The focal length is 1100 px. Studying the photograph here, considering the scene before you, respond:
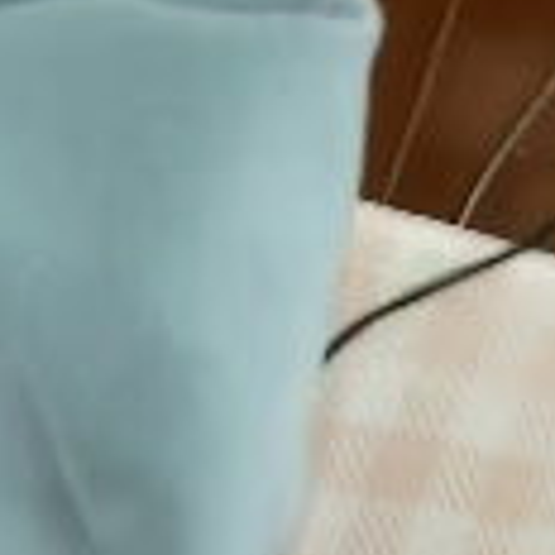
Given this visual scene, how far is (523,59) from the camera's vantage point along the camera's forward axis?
581mm

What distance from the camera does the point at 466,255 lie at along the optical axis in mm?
549

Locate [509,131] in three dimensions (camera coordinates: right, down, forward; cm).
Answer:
(11.8, -7.4, 58.4)

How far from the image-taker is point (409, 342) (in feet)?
1.81

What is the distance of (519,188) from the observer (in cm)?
59.0

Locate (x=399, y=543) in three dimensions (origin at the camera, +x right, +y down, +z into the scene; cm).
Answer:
(6.5, 14.1, 57.8)

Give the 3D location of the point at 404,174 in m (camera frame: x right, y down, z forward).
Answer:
(0.062, -0.050, 0.556)

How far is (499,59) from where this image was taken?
0.57 metres

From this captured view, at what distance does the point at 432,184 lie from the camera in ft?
1.85

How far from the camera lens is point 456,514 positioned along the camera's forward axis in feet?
1.94

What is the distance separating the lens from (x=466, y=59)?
565 mm

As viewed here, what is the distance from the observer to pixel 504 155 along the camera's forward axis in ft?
1.92
